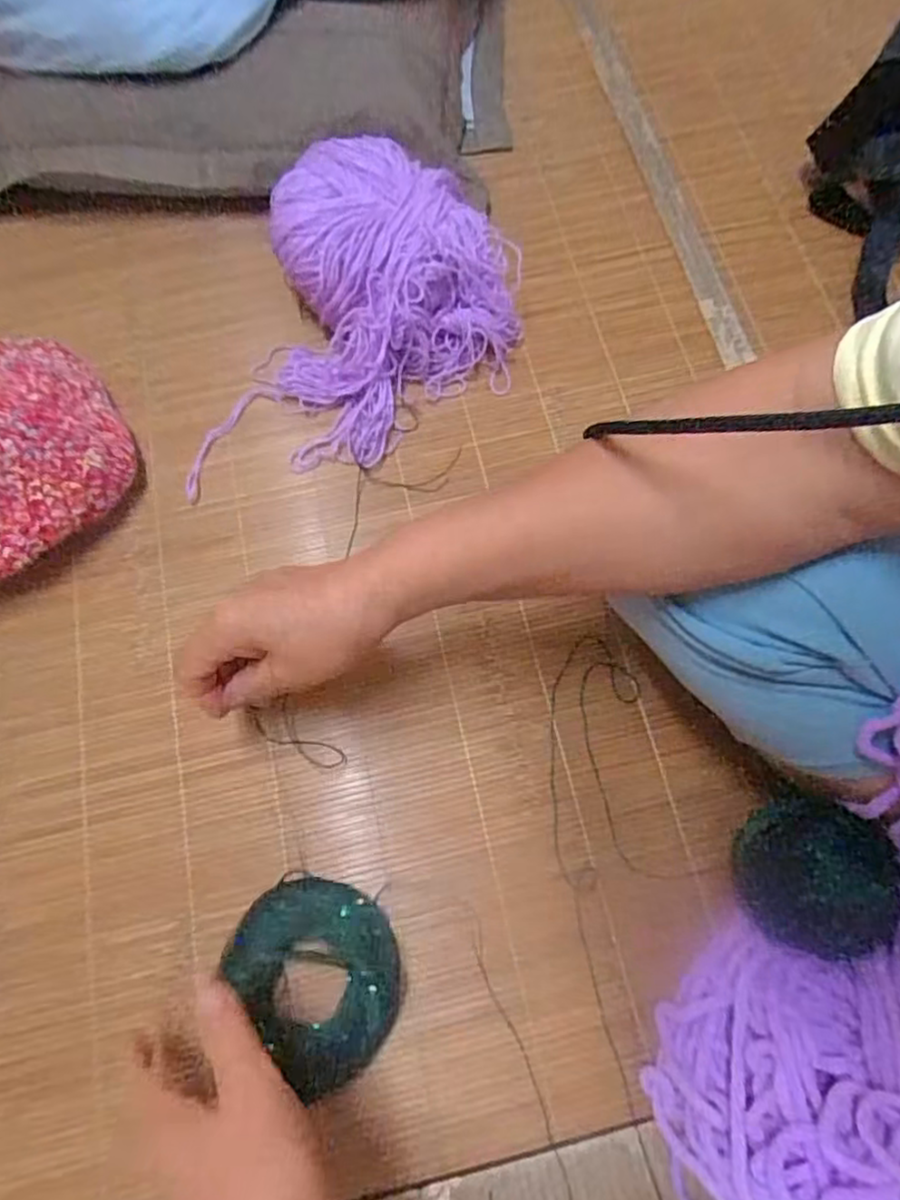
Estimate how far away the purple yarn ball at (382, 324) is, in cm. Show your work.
Edges: (364, 135), (364, 471)
True size: about 24.6 cm
Size in pixels = 471 - 135 = 336 px
Focal length: about 680 px
Distance from the camera = focal length * true size / size in pixels = 680 * 24.6 / 336 = 49.8 cm
